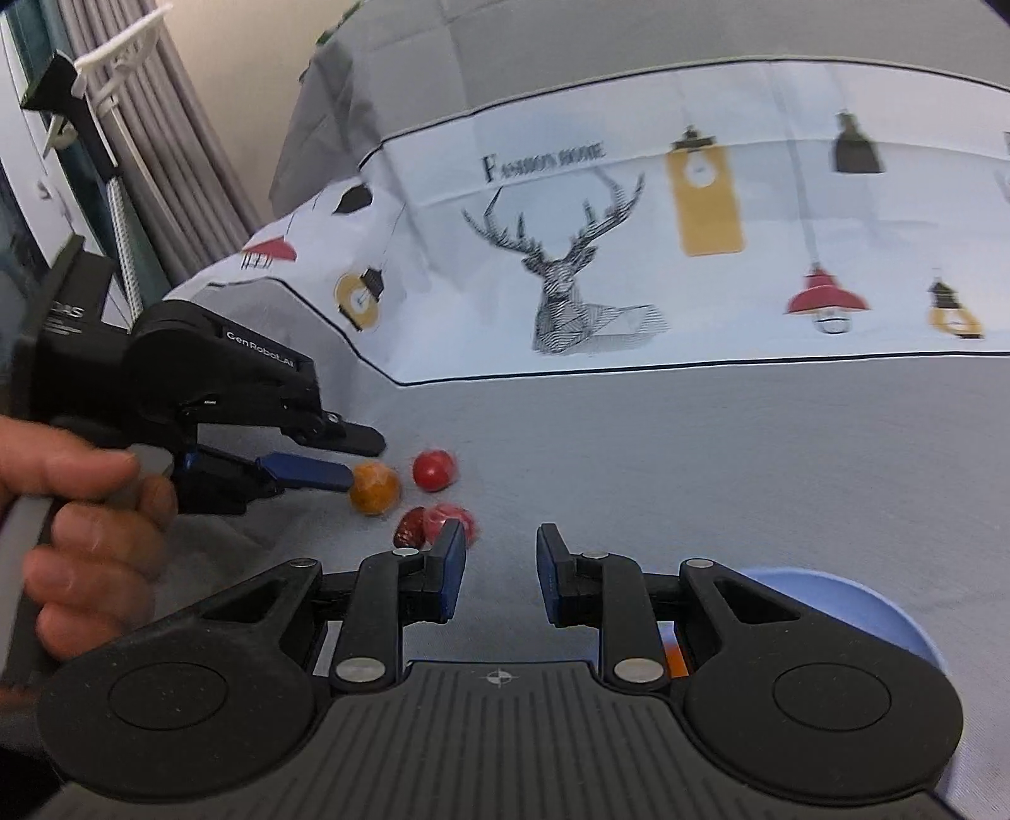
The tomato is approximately 33mm in width.
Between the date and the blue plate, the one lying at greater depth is the date.
